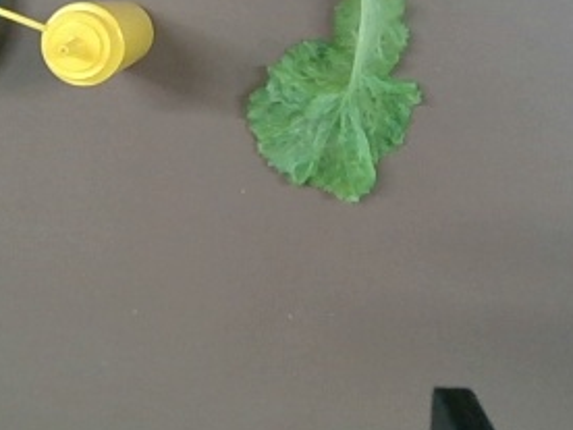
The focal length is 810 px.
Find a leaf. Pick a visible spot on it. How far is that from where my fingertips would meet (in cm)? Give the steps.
Where the fingertips would meet: at (203, 406), depth ≈ 16.4 cm
Leaf: at (326, 111), depth ≈ 59.2 cm
Forward = object depth − fingertip depth = 59.2 − 16.4 = 42.8 cm
Right of the fingertips ≈ 6.3 cm
Down from the fingertips ≈ -6.1 cm
Distance = √(forward² + right² + down²) = √(42.8² + 6.3² + (-6.1)²) = 43.7 cm
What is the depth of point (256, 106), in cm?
60.1
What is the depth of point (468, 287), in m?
0.619
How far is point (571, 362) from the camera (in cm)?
62.6
